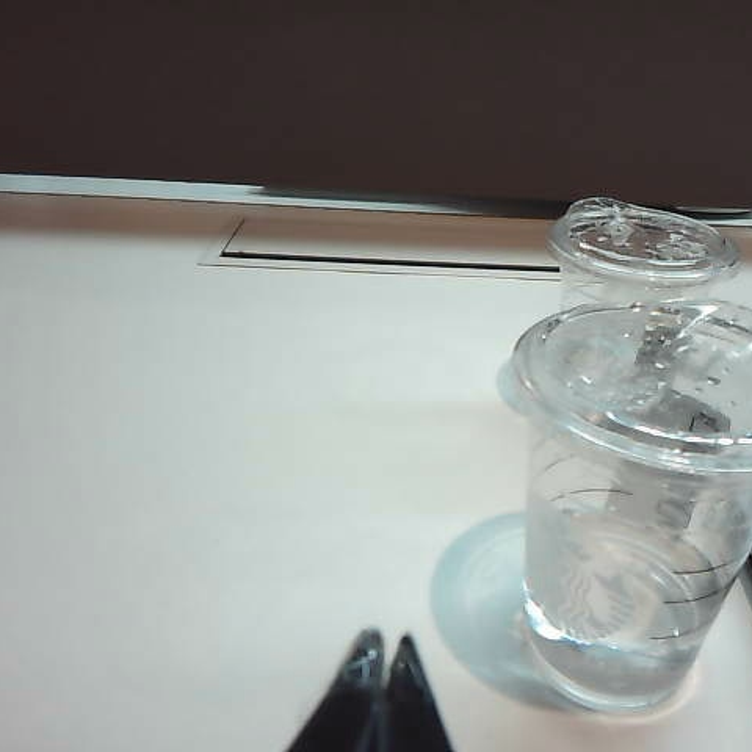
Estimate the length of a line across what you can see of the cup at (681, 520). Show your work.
Real span ≈ 12.3 cm
Endpoints: (659, 304), (696, 656)
Span in the image = √((696 - 659)² + (656 - 304)²) = 354 px
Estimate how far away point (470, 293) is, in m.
0.563
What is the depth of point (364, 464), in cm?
37.0
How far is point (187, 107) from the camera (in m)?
0.653
